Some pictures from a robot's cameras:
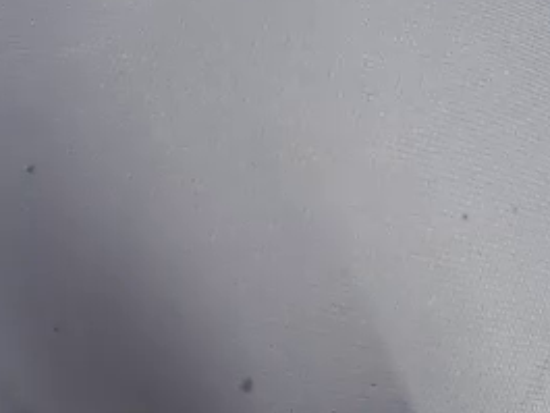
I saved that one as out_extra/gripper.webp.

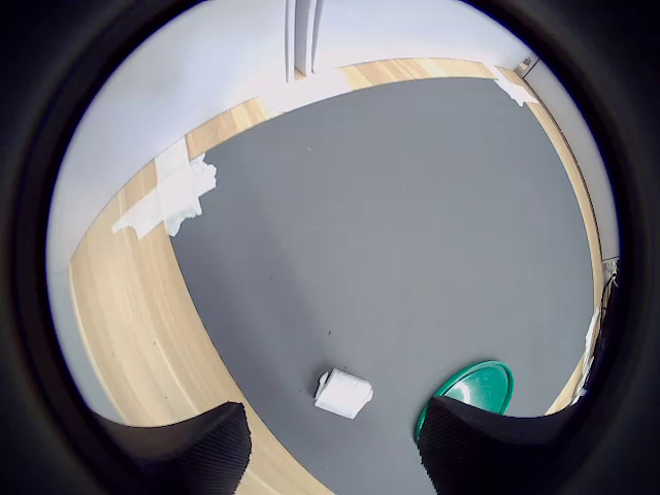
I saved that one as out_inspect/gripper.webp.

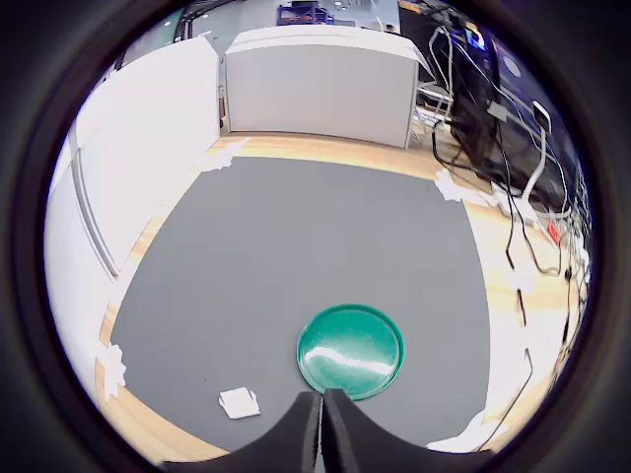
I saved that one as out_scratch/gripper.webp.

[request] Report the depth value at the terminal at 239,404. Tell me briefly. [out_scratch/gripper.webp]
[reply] Its depth is about 0.162 m.
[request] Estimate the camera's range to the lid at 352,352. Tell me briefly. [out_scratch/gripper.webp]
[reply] The depth is 0.206 m.
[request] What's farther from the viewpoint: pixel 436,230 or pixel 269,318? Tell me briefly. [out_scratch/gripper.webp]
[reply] Probably pixel 436,230.
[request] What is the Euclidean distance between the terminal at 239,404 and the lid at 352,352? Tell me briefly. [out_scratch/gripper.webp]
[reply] ~0.102 m
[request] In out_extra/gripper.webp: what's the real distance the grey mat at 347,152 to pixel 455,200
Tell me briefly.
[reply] Around 0.016 m, point to point.
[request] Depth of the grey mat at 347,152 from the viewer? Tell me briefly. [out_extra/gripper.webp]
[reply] Approximately 0.079 m.
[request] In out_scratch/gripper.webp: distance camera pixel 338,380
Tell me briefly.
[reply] That's 0.189 m.
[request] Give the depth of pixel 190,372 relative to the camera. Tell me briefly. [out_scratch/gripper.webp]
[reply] It's 0.184 m away.
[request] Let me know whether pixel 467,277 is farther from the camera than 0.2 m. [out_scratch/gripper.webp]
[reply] Yes
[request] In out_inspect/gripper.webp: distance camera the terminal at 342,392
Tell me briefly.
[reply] 0.142 m or so.
